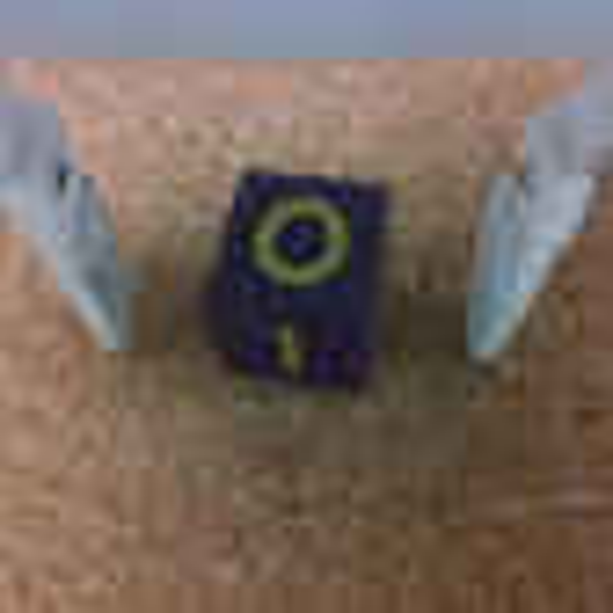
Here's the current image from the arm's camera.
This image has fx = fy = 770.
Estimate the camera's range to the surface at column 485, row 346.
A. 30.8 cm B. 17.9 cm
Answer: B. 17.9 cm
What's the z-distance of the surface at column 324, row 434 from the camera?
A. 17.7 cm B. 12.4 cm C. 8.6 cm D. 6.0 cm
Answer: A. 17.7 cm
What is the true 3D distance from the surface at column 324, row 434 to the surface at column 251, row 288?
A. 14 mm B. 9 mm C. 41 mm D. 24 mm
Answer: C. 41 mm
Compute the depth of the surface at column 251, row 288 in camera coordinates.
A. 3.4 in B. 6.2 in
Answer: B. 6.2 in
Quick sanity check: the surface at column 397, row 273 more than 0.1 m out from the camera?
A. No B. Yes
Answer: B. Yes
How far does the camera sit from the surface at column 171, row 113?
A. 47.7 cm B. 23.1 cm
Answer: B. 23.1 cm
